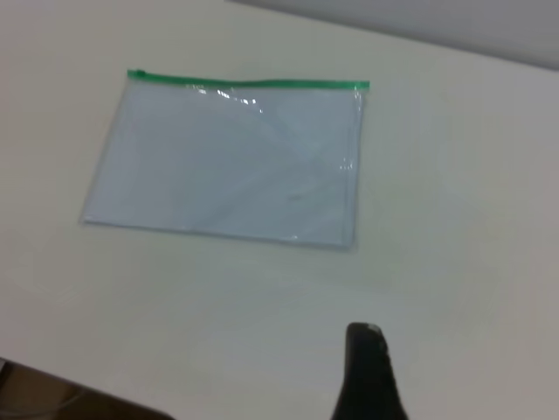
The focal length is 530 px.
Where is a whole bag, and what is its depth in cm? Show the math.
Location: (231, 157)
Endpoints: (107, 140), (358, 166)
Size in pixels = √((358 - 107)² + (166 - 140)²) = 252 px
True size ≈ 31.7 cm
Depth = focal length · true size / size in pixels = 530 · 31.7 / 252 = 66.7 cm
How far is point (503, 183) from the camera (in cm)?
63.8
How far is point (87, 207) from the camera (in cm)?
62.7
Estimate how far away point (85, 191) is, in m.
0.639
